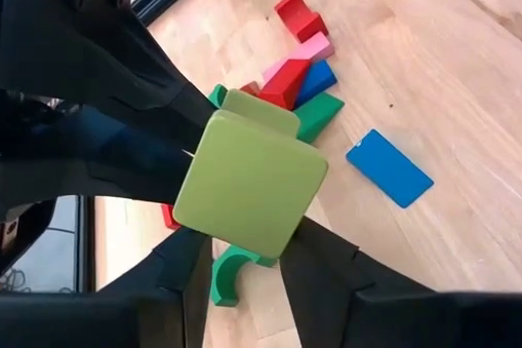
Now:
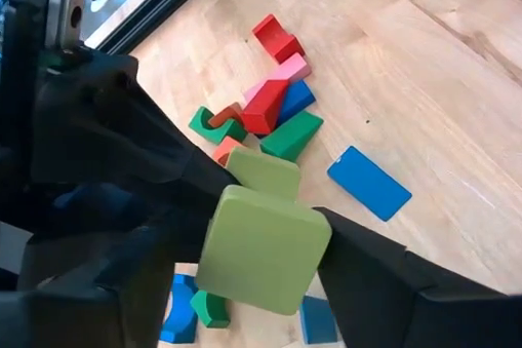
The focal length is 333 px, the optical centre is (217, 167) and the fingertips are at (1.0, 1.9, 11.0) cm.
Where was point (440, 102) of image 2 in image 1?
[470, 87]
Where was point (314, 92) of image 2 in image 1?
[336, 74]
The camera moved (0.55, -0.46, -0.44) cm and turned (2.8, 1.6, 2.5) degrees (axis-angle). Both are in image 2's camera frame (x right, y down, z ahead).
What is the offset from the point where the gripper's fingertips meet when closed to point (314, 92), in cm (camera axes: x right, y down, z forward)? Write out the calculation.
In image 1: (336, 74)
Lens distortion: small
Corrected for the turn = (336, 74) rotated by (-2.8, -1.6, -2.5) degrees = (320, 87)
Disparity in x = 320 - 314 = 6 px, too small to triangulate
Depth ~ 34.4 cm
Right of the camera = (x - centre x) * depth / focal length = (314 - 217) * 34.4 / 333 = 10.0 cm
Down from the camera = (y - centre y) * depth / focal length = (92 - 167) * 34.4 / 333 = -7.7 cm
Offset = (right, down, depth) - fingertips = (10.0, -7.7, 34.4) - (1.0, 1.9, 11.0) = (9.0, -9.6, 23.4) cm
Between the fingers? no
